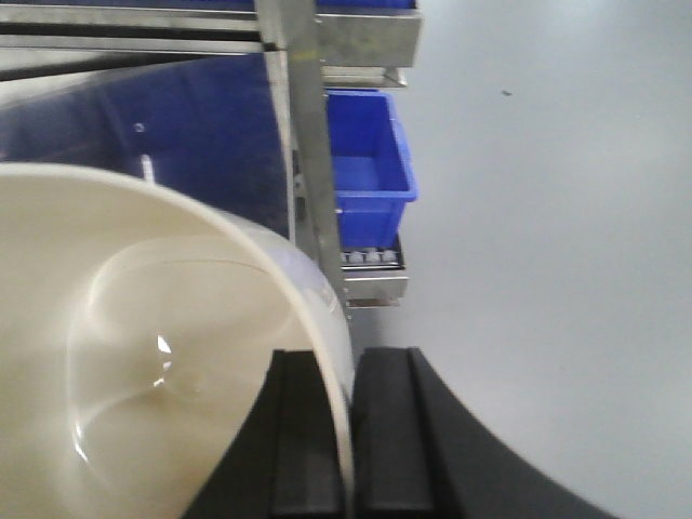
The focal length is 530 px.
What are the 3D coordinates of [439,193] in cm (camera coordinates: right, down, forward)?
(26.3, -13.7, 149.4)

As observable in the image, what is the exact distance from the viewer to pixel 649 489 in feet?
3.500

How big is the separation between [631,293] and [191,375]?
1.516 m

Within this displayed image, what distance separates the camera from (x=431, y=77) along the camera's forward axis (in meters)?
1.799

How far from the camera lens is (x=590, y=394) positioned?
117.8 cm

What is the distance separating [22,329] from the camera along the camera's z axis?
15.4cm

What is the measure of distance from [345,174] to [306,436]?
4.306 ft

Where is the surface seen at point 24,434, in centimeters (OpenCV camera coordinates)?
(-9.1, 5.5, 15.3)

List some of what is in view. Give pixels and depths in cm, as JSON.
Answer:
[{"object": "white bin", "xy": [141, 357], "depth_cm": 17.1}, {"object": "steel table", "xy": [184, 119], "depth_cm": 52.6}, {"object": "smaller blue crate", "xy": [370, 162], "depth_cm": 140.5}, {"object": "grey floor", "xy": [541, 270], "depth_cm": 131.5}]

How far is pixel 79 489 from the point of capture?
0.511 feet

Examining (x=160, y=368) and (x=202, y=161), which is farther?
(x=202, y=161)

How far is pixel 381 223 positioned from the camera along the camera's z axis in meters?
1.136

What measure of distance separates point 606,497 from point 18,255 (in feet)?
4.238

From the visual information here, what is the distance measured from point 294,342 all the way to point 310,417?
7.5 cm

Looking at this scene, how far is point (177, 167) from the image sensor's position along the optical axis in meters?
0.496

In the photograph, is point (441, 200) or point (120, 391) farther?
point (441, 200)

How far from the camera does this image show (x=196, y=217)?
0.447ft

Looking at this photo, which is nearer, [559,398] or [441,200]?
[559,398]
